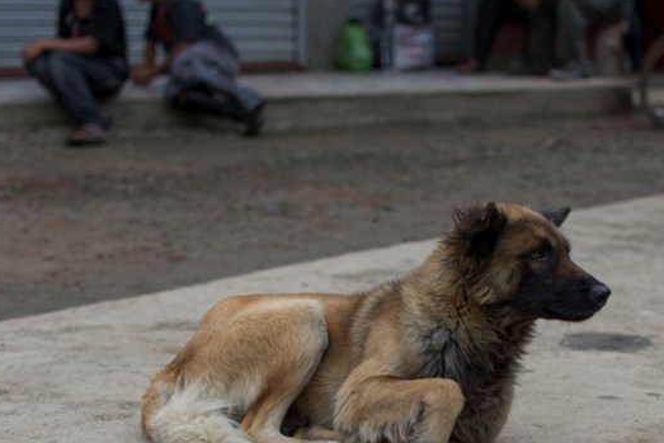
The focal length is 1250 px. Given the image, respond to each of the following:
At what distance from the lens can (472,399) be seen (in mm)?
3803

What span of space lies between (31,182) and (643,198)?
436cm

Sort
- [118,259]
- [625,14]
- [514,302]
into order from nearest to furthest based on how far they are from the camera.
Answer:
[514,302]
[118,259]
[625,14]

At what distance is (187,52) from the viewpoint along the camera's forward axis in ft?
36.2

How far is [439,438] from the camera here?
3.51m

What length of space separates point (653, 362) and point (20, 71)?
901cm

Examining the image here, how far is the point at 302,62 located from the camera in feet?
48.1

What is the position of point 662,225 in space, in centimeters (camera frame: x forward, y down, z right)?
(764, 2, 202)

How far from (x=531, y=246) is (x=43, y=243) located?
4.32m

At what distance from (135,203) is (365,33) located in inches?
278

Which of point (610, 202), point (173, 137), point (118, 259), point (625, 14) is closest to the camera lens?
point (118, 259)

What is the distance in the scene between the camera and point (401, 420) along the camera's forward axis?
11.7 feet

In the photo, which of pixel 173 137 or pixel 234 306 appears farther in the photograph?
pixel 173 137

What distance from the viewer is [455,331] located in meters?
3.80

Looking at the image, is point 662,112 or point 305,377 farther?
point 662,112

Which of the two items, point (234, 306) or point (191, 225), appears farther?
point (191, 225)

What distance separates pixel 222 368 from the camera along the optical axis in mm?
3971

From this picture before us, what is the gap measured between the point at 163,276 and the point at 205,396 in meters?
2.80

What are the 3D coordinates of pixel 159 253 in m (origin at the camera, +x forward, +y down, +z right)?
(7.22, 0.18, -1.00)

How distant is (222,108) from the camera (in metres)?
11.2

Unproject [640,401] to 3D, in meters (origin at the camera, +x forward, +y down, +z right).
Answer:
(4.47, 0.65, 1.10)

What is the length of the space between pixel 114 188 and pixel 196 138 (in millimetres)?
2146

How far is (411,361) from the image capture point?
12.4 ft
